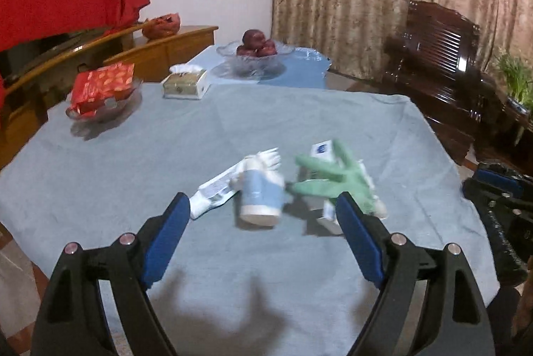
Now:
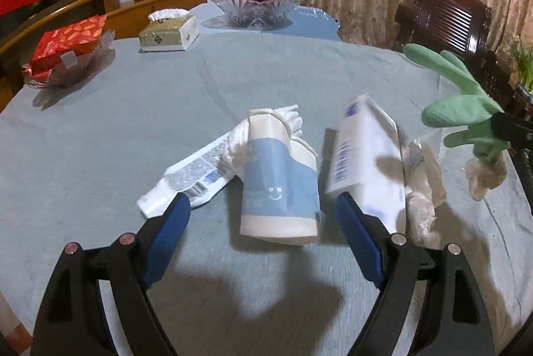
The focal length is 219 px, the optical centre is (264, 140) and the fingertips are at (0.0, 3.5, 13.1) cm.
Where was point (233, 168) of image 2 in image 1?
[238, 186]
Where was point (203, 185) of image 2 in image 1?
[220, 195]
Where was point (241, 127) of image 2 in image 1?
[241, 163]
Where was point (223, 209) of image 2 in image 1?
[231, 209]
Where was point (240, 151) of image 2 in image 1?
[241, 176]
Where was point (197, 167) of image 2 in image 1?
[216, 185]
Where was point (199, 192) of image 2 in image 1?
[218, 198]
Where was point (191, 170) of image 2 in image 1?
[213, 187]
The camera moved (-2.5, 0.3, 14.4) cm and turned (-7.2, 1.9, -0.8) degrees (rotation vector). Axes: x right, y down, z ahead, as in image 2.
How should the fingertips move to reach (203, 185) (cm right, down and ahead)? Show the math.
In image 1: (220, 195)
Lens distortion: too large to triangulate
Estimated depth: about 17.8 cm
Right of the camera: about -5.1 cm
Down from the camera: about 3.8 cm
Offset = (right, down, depth) - fingertips = (-5.1, 3.8, 17.8) - (0.0, 3.5, 13.1) = (-5.1, 0.3, 4.7) cm
Would closing now pinch that exact spot? no
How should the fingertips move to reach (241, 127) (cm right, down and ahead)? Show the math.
In image 1: (241, 163)
Lens distortion: small
Corrected for the turn = (241, 163) rotated by (7.2, -1.9, 0.8) degrees = (234, 135)
Disparity in y = 135 - 127 = 8 px, too small to triangulate
Estimated depth: about 18.0 cm
Right of the camera = (x - centre x) * depth / focal length = (241 - 264) * 18.0 / 219 = -1.9 cm
Down from the camera = (y - centre y) * depth / focal length = (127 - 140) * 18.0 / 219 = -1.1 cm
Offset = (right, down, depth) - fingertips = (-1.9, -1.1, 18.0) - (0.0, 3.5, 13.1) = (-1.9, -4.6, 4.9) cm
Would closing now pinch that exact spot? no
